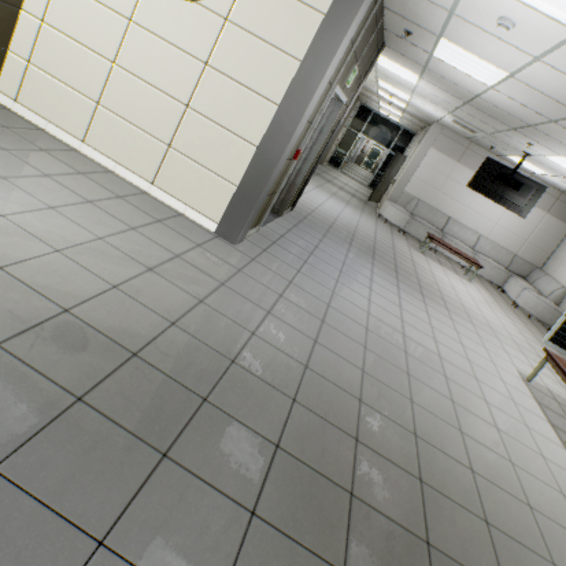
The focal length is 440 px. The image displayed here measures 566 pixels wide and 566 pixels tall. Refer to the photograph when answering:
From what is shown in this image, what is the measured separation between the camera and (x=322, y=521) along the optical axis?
235 cm

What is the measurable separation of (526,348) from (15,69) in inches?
358

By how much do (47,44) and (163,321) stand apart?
404 cm

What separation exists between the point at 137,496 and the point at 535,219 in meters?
13.9

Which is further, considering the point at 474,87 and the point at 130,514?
the point at 474,87

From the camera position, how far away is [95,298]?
2.96 meters

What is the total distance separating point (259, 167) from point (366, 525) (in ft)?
11.6

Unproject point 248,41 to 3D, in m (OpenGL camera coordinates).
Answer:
(-0.36, 2.57, -4.46)

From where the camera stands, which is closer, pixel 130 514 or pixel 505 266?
pixel 130 514

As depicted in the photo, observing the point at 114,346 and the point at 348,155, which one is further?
the point at 348,155

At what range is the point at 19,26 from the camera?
4954mm

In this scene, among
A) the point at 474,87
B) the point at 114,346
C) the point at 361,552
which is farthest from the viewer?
the point at 474,87

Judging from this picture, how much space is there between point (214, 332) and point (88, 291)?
3.03ft

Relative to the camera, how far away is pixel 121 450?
211 cm

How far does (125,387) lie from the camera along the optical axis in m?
2.44

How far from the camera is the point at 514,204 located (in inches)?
391

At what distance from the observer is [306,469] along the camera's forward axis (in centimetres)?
261

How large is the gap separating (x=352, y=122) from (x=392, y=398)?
19.1 metres

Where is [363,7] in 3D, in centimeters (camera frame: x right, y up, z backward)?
(81, 277, -416)

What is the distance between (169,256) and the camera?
13.2ft

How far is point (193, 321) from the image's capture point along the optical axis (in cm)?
332

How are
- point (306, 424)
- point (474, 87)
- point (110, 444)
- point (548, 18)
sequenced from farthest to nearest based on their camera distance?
point (474, 87)
point (548, 18)
point (306, 424)
point (110, 444)

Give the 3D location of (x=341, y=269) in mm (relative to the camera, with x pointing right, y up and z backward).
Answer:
(879, 226, -6511)
